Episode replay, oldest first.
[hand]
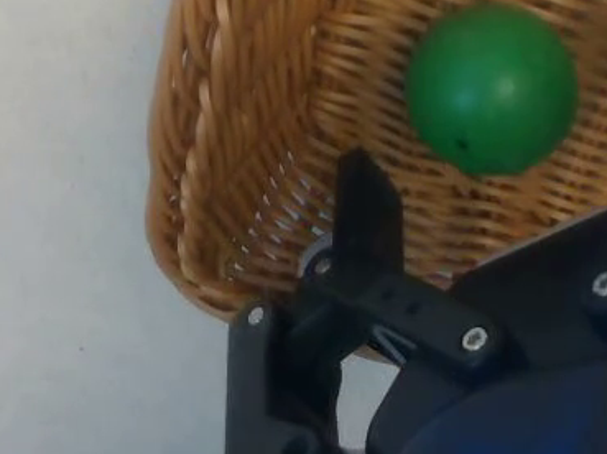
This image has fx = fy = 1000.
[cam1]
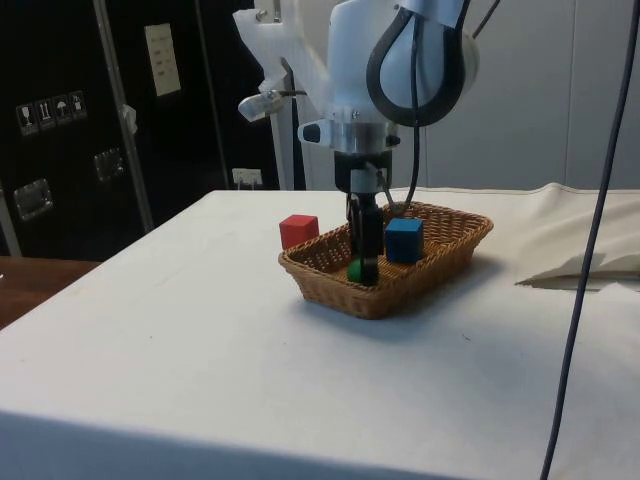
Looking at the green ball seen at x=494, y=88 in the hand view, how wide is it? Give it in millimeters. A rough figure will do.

45

